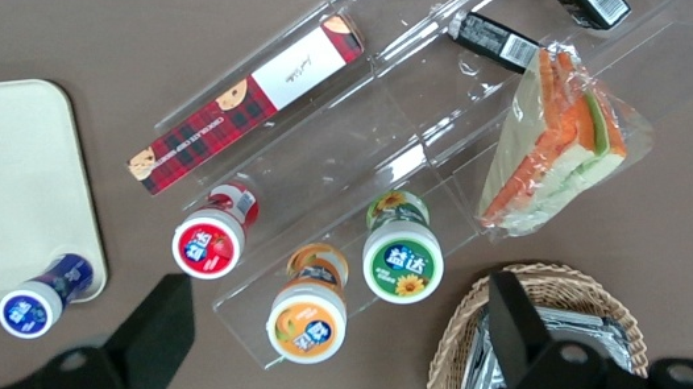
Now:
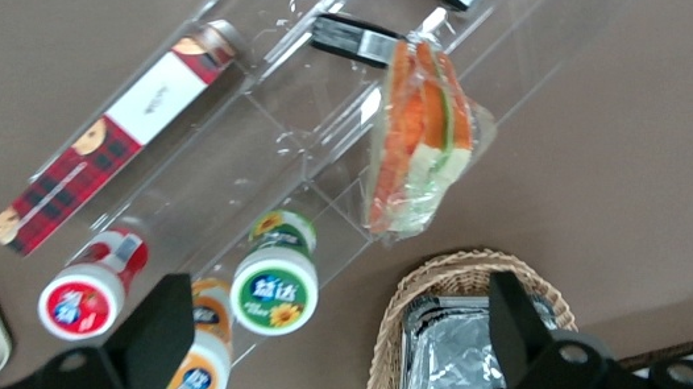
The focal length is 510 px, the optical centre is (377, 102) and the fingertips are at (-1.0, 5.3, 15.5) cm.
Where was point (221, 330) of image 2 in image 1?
[340, 291]
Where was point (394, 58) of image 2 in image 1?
[538, 64]
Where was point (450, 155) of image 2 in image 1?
[601, 160]
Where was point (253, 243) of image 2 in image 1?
[375, 216]
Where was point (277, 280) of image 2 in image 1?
[409, 251]
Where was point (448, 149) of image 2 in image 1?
[603, 153]
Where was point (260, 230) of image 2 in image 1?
[383, 205]
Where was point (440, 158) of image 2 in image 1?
[589, 162]
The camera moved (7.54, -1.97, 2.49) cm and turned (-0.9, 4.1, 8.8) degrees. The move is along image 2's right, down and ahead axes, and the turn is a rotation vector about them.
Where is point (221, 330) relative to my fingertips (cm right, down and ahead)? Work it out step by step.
Same point in image 1: (340, 291)
Lens distortion: small
With the camera's turn undone = (340, 291) rotated by (0.9, -4.1, -8.8) degrees = (332, 289)
Parallax in x = 332 − 221 = 111 px
Pixels from centre = 332 − 377 = -45 px
Depth = (focal length × move right − pixels from centre × move ahead) / parallax = (510 × 7.54 − (-45) × 2.49) / 111 = (3845.4 − (-112.05)) / 111 = 3957.45 / 111 = 35.7 cm
Right of the camera ≈ -11.0 cm
Down from the camera ≈ 16.1 cm
Offset = (right, down, depth) − fingertips = (-11.0, 16.1, 35.7) − (-1.0, 5.3, 15.5) = (-10.0, 10.8, 20.2) cm
Would closing now pinch that exact spot? no
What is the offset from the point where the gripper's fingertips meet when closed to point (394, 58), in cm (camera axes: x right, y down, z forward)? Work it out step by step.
Same point in image 1: (538, 64)
Lens distortion: small
With the camera's turn undone = (538, 64) rotated by (0.9, -4.1, -8.8) degrees = (491, 36)
Parallax in x = 491 − 394 = 97 px
Pixels from centre = 491 − 377 = 114 px
Depth = (focal length × move right − pixels from centre × move ahead) / parallax = (510 × 7.54 − 114 × 2.49) / 97 = (3845.4 − 283.86) / 97 = 3561.54 / 97 = 36.7 cm
Right of the camera = (x − centre x) × depth / focal length = (394 − 377) × 36.7 / 510 = 1.2 cm
Down from the camera = (y − centre y) × depth / focal length = (58 − 102) × 36.7 / 510 = -3.2 cm
Offset = (right, down, depth) − fingertips = (1.2, -3.2, 36.7) − (-1.0, 5.3, 15.5) = (2.2, -8.5, 21.2) cm
Would closing now pinch that exact spot? no
